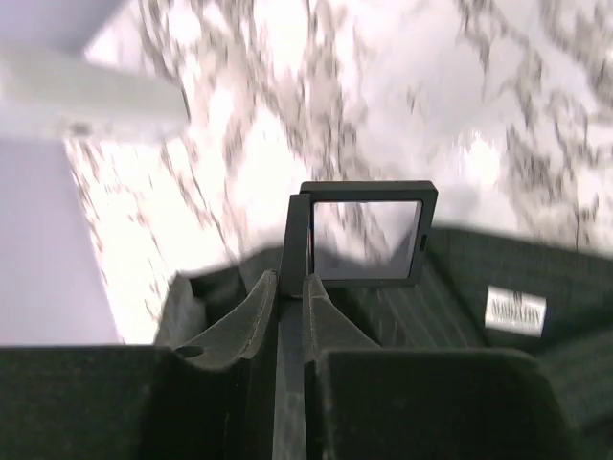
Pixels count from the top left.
Query: Give the depth of the spot at (36, 298) relative to the camera. Answer in a sentence.
Result: The spot at (36, 298) lies at roughly 0.440 m from the camera.
Query: Which one's nearer, the spot at (12, 264) or the spot at (326, 46)? Answer in a sentence.
Result: Between the spot at (12, 264) and the spot at (326, 46), the one that comes first in depth is the spot at (326, 46).
Query: Would you say the spot at (529, 222) or the spot at (354, 122) is farther from the camera? Answer in a sentence.
Result: Of the spot at (529, 222) and the spot at (354, 122), the one sitting further away is the spot at (354, 122).
